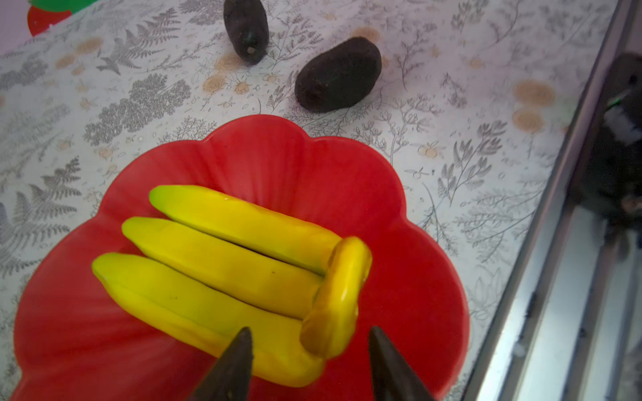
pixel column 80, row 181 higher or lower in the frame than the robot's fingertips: higher
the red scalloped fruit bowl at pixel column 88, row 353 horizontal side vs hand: left
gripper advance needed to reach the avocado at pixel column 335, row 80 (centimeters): 18.0
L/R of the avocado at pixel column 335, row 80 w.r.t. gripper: right
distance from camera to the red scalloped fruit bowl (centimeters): 13.6
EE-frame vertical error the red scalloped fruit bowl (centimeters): 4.9 down
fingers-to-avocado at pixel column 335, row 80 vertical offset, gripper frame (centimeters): 9.1 up
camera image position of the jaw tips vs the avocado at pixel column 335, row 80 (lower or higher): lower
